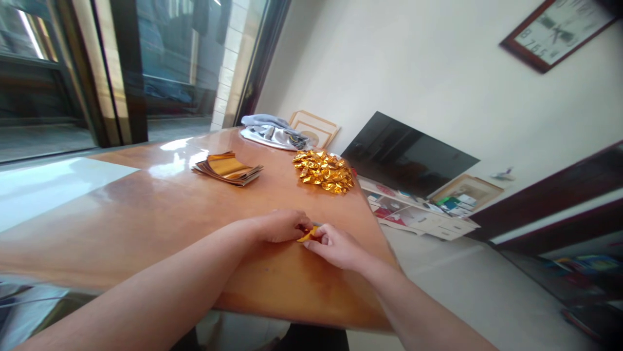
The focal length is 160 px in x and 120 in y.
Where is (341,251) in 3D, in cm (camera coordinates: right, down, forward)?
(5.2, 17.0, 27.8)

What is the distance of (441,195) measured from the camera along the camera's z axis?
79.37 inches

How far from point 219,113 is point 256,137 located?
79.3 cm

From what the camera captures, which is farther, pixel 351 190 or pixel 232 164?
pixel 351 190

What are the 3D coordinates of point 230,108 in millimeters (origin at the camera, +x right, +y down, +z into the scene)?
(-660, -766, 1251)

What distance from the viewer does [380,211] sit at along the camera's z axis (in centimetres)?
209.8

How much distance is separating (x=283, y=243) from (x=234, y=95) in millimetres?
1441

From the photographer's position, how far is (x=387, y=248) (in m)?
0.439

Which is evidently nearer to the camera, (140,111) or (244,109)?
(140,111)

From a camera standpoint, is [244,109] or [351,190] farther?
[244,109]

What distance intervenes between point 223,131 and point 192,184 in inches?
51.37

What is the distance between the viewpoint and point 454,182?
1.963m

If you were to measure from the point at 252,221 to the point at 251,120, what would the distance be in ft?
2.980

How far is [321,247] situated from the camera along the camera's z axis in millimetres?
294

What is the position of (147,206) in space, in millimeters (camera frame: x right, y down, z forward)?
(-309, 65, 291)

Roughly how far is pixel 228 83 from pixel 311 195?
1334 mm

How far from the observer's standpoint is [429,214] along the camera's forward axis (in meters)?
1.918

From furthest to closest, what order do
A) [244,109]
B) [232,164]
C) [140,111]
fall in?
[244,109]
[140,111]
[232,164]

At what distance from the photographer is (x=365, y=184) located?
170.7cm

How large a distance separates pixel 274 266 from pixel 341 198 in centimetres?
40.4

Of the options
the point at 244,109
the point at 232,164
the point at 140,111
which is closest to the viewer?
the point at 232,164

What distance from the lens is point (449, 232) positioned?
2.092 metres

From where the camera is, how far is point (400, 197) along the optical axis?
65.95 inches
